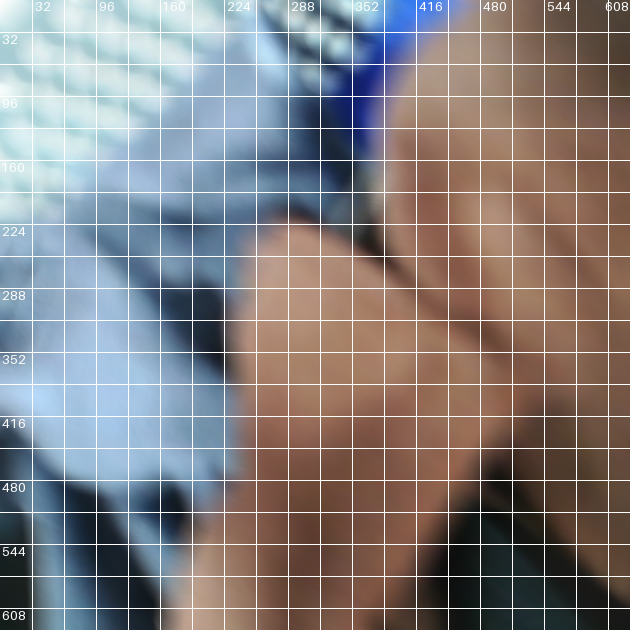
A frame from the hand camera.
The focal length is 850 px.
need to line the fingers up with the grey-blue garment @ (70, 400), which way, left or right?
Left.
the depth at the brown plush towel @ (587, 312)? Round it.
0.12 meters.
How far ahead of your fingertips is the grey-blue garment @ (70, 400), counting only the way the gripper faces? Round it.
0.05 meters.
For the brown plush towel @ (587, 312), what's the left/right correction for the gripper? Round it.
0.05 meters right.
